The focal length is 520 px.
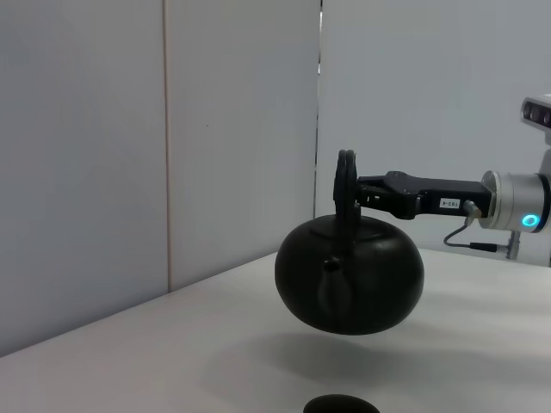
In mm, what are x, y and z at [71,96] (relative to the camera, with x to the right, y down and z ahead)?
(-197, -111, 524)

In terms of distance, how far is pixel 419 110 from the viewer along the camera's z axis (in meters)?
0.885

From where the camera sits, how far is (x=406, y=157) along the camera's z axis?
91.1cm

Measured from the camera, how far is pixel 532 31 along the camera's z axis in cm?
78.2

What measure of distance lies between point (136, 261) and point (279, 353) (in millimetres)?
220

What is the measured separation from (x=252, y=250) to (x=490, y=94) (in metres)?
0.445

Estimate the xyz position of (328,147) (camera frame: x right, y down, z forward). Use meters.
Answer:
(0.110, -0.115, 0.984)

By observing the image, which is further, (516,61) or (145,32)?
(516,61)

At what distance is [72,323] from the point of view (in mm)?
556

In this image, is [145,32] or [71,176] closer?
[71,176]

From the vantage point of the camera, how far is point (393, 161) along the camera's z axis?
924mm

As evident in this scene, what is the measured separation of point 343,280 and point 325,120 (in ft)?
2.001

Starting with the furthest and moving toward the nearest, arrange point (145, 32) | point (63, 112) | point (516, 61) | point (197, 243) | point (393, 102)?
point (393, 102) → point (516, 61) → point (197, 243) → point (145, 32) → point (63, 112)

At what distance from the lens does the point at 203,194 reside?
2.347 ft

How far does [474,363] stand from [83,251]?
0.403 meters

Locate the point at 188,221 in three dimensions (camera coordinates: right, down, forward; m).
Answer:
(-0.107, 0.017, 0.695)

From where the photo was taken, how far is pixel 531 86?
79.5 centimetres

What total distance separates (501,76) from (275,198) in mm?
399

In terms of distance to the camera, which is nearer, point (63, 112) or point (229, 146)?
point (63, 112)

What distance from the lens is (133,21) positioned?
1.900ft

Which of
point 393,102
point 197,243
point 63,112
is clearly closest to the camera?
point 63,112

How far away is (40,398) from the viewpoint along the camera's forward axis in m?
0.418

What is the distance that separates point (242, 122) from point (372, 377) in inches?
17.29
